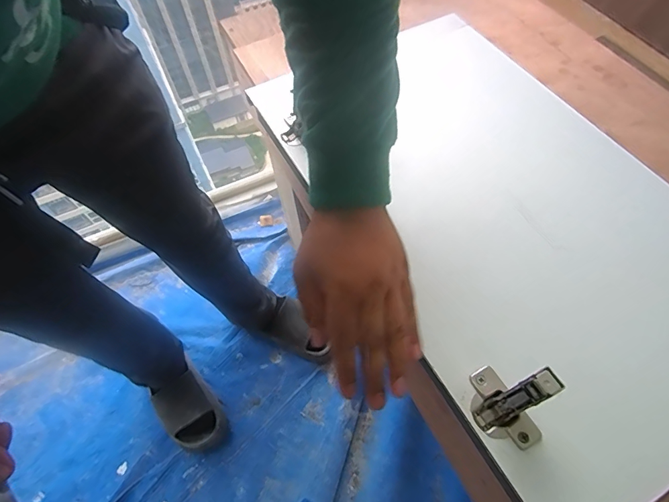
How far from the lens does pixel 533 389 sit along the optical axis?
0.263 meters

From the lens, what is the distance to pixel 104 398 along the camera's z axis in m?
0.934

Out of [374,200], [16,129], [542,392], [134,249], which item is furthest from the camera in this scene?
[134,249]

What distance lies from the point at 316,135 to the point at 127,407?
0.879 metres

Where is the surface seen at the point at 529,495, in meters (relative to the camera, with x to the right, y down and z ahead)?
(0.137, 0.172, 0.286)

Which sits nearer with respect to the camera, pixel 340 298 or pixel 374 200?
pixel 340 298

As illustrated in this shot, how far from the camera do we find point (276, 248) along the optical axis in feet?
3.702

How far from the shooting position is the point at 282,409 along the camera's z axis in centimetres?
92.3

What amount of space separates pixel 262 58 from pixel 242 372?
694 millimetres

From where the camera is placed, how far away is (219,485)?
0.850m

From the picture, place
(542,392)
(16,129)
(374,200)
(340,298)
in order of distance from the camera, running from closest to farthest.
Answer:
1. (542,392)
2. (340,298)
3. (374,200)
4. (16,129)

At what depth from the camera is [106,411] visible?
3.022 feet

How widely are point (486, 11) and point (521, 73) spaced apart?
0.558 ft

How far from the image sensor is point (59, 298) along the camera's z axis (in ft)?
2.069

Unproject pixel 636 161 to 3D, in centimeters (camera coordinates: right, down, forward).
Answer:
(32.3, -9.6, 43.5)

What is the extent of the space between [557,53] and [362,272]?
0.467m

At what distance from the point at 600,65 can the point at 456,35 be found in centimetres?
19.3

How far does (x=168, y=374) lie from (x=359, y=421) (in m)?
0.429

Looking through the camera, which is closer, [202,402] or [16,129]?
[16,129]

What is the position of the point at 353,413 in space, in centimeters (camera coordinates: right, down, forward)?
(4.3, 36.0, 90.4)

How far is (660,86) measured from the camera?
0.514 metres

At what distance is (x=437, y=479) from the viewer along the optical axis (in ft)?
2.751

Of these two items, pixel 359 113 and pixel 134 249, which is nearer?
pixel 359 113
